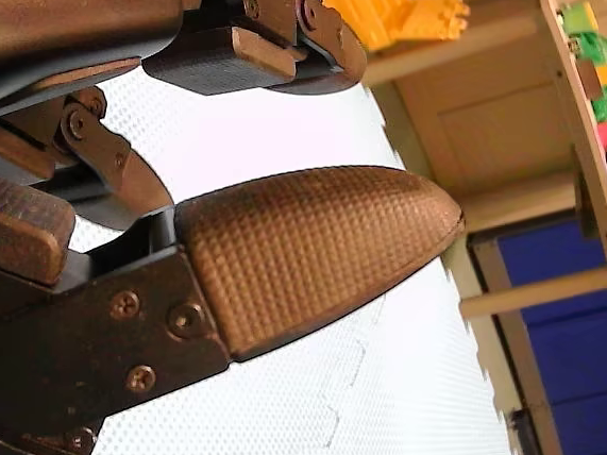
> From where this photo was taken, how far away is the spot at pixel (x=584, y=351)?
Approximately 273 cm.
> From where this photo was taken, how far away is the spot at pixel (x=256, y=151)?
Approximately 36 cm.
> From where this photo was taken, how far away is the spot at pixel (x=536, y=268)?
Approximately 265 cm.
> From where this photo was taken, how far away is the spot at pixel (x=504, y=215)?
Approximately 251 cm.
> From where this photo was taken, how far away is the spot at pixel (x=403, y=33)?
Approximately 159 cm.
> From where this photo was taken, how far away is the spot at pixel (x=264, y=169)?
Approximately 36 cm.
